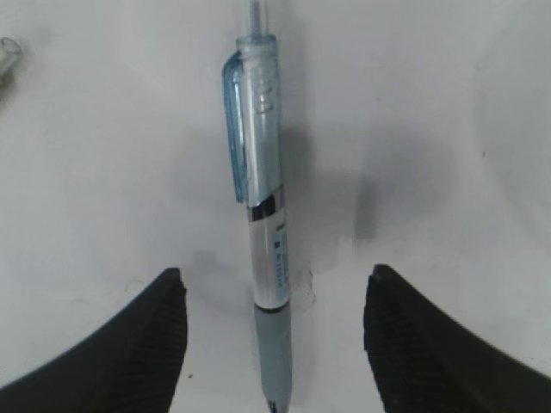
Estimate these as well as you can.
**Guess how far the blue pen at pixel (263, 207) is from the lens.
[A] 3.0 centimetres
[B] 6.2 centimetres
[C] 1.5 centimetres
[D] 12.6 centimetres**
D

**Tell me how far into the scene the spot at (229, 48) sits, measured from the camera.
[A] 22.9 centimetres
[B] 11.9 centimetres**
B

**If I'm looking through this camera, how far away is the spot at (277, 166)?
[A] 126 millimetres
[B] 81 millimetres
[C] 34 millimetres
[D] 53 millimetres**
A

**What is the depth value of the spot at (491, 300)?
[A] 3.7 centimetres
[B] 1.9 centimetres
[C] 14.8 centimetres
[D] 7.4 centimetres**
C

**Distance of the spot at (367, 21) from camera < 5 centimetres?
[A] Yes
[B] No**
B

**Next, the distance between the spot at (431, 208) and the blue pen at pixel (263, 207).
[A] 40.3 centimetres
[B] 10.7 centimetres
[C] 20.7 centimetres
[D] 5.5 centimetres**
D

